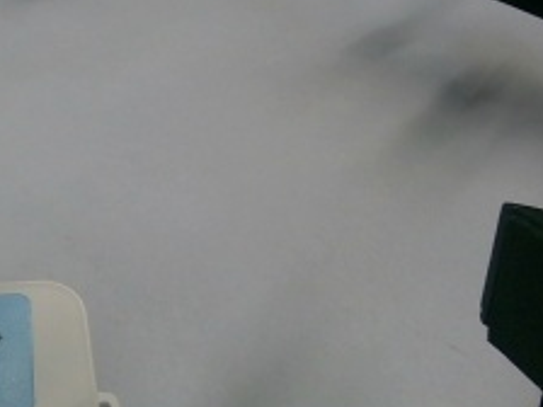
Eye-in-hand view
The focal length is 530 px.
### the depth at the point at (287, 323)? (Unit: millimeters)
Approximately 195 millimeters.

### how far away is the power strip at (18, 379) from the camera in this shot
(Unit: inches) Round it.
Around 5 inches.

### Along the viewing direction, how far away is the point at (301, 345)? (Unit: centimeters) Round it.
Close to 19 centimeters.

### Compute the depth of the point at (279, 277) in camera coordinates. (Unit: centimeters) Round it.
21 centimeters from the camera.

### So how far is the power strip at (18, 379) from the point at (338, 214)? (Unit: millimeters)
About 160 millimeters apart.

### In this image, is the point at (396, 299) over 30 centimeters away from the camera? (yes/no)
No

